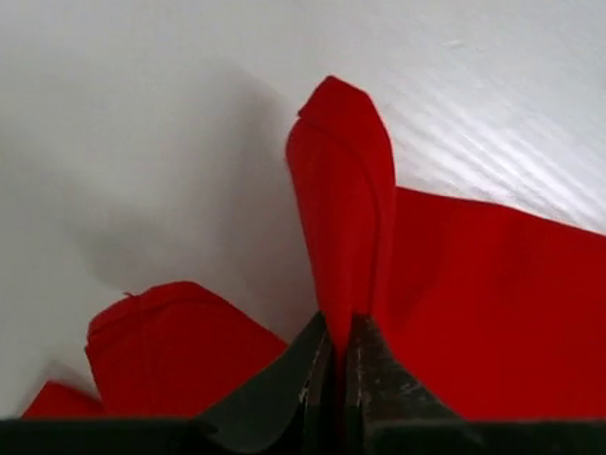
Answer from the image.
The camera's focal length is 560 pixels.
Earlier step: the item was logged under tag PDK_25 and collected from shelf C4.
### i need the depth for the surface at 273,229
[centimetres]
20.6 centimeters.

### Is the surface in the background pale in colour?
Yes, the background surface is pale.

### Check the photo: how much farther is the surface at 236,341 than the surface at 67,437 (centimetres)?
By about 16.7 centimeters.

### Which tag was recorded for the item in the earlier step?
PDK_25

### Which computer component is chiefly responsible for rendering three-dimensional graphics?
The graphics processing unit

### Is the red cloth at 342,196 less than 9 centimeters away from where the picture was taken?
nope

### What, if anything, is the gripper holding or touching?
A pinched, raised red fold

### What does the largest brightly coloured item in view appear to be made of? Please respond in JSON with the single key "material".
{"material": "fabric"}

